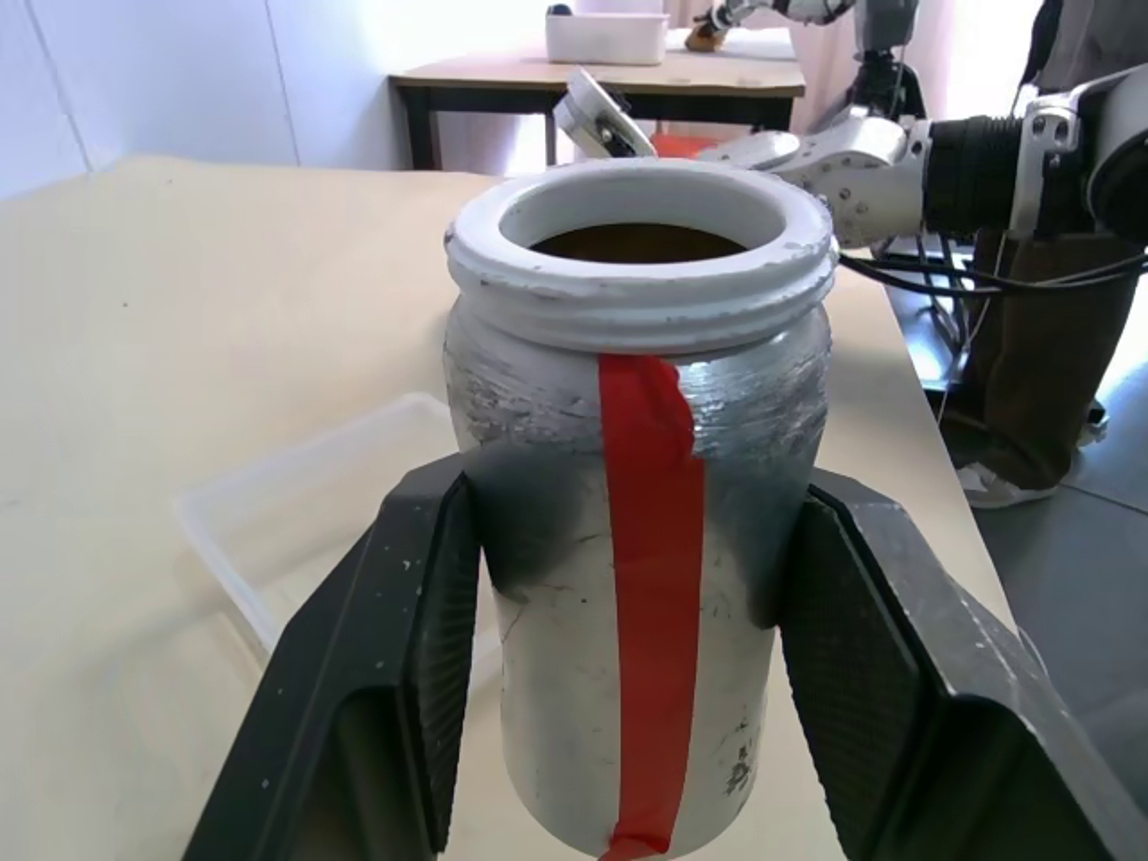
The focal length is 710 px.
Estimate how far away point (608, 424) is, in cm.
6.6
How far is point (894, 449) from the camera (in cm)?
34.1
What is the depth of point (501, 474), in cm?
7.6
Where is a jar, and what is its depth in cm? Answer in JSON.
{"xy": [691, 264], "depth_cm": 6.6}
